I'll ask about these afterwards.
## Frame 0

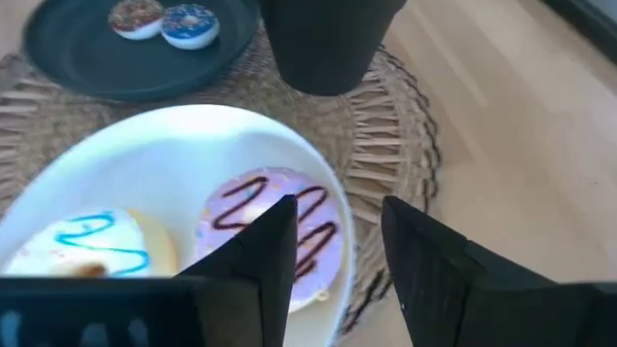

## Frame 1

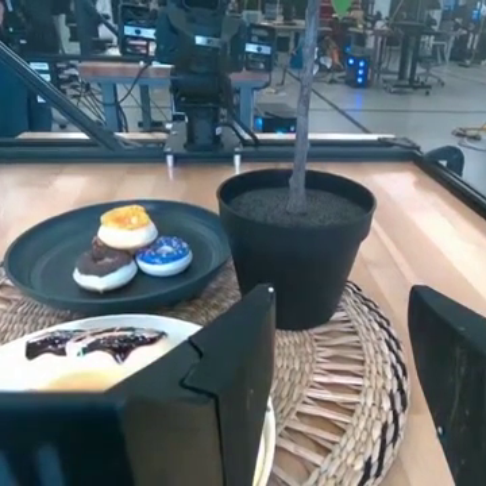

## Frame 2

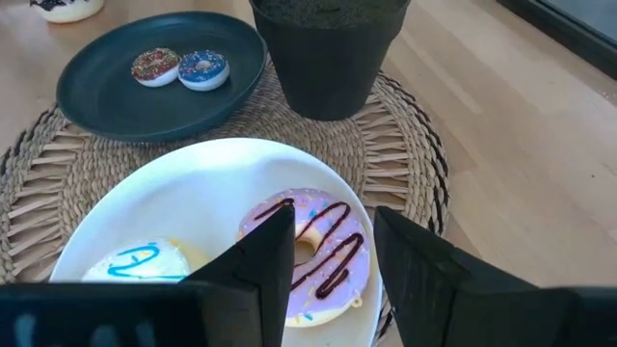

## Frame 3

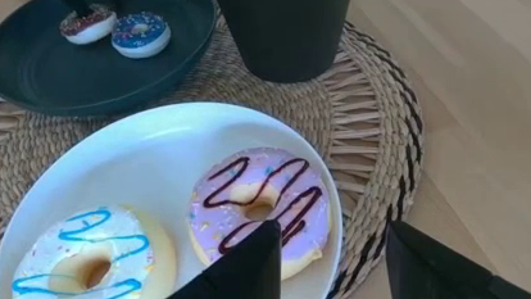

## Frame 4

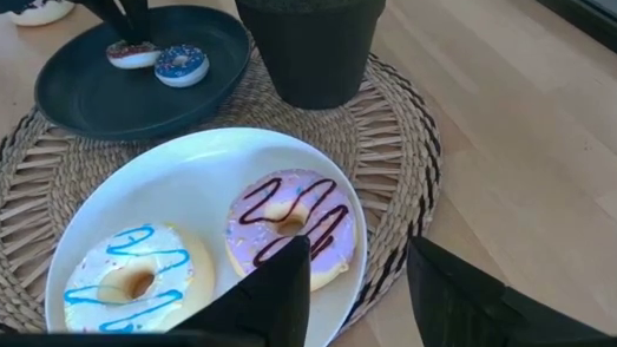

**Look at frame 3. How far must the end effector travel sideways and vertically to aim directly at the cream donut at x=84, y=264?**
Go 12.7 cm left and 6.9 cm down.

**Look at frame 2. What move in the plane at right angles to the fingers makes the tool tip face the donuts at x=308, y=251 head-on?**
The move is 1.0 cm left and 5.3 cm down.

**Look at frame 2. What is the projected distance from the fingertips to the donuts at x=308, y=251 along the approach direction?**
6.2 cm ahead.

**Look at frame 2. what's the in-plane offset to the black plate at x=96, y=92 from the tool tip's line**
Move the gripper 21.4 cm left and 2.2 cm up.

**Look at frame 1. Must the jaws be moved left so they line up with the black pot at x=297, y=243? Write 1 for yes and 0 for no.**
1

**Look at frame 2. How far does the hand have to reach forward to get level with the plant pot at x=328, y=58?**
14.4 cm from the fingertips.

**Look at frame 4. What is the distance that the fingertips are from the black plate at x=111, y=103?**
33.5 cm in a straight line.

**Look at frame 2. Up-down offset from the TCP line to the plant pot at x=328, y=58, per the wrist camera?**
Around 5.3 cm up, I think.

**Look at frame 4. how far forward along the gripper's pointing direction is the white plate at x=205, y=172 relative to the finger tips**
About 18.6 cm.

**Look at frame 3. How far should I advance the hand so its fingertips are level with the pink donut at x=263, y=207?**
About 12.2 cm along the axis.

